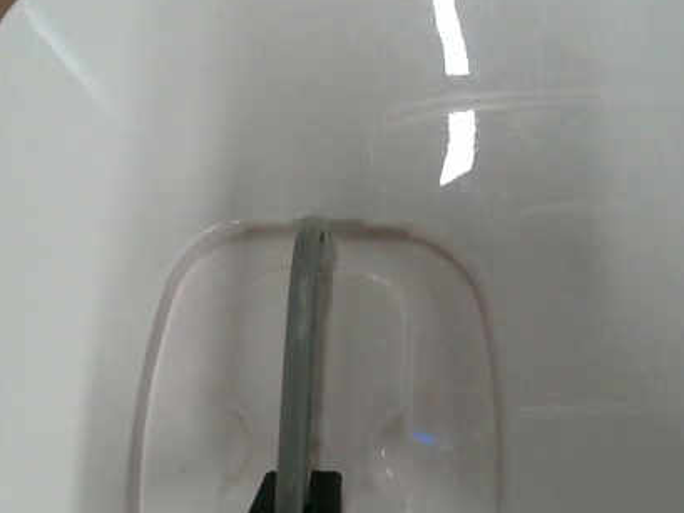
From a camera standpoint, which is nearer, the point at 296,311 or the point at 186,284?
the point at 296,311

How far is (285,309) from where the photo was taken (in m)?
0.208

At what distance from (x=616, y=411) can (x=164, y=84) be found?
0.568ft

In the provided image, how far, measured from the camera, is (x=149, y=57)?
0.212 m

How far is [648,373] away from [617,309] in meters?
0.020

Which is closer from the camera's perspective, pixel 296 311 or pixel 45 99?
pixel 296 311

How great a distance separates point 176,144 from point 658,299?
158mm

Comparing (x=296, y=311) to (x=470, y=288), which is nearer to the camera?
(x=296, y=311)

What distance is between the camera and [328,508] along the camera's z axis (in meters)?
0.140

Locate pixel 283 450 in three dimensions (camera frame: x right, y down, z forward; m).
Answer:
(-0.013, 0.044, 0.147)

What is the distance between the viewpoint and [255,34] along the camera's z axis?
213 mm

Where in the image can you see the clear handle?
(300, 360)

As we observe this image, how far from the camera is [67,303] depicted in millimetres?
202

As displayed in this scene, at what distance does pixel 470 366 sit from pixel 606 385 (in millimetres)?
40

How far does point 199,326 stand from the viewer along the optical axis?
21.2 cm

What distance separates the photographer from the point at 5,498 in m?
0.180

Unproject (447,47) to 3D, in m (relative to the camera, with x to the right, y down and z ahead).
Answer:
(0.034, -0.067, 0.209)

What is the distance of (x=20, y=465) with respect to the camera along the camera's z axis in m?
0.185
